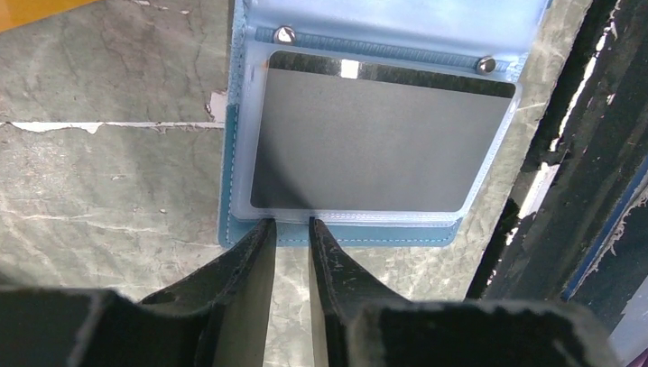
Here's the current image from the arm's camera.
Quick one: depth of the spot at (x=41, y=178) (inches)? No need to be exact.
5
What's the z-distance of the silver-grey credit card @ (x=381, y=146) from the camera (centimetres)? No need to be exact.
13
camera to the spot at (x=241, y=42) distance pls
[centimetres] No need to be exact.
11
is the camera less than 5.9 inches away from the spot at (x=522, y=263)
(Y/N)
N
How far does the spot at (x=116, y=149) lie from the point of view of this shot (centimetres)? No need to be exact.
12
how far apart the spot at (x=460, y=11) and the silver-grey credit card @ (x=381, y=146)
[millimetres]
48
